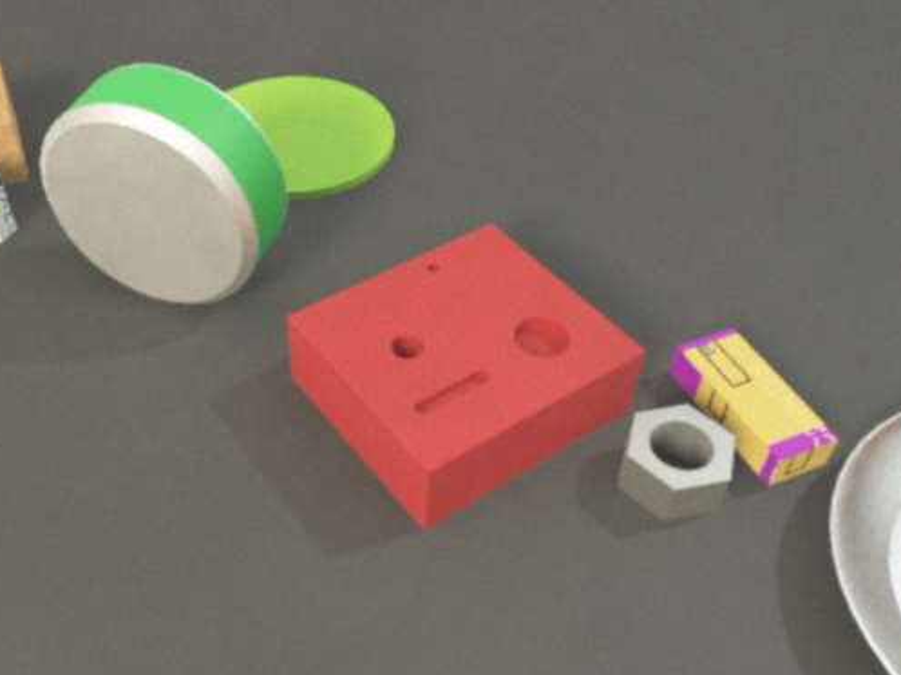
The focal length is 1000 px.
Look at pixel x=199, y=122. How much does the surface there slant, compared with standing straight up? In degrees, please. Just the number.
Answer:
60
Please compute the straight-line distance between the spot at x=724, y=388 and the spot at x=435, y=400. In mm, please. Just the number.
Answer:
102
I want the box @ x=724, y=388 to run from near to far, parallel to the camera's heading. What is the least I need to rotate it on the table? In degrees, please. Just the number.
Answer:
30
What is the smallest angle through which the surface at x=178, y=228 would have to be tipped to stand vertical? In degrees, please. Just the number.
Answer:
0
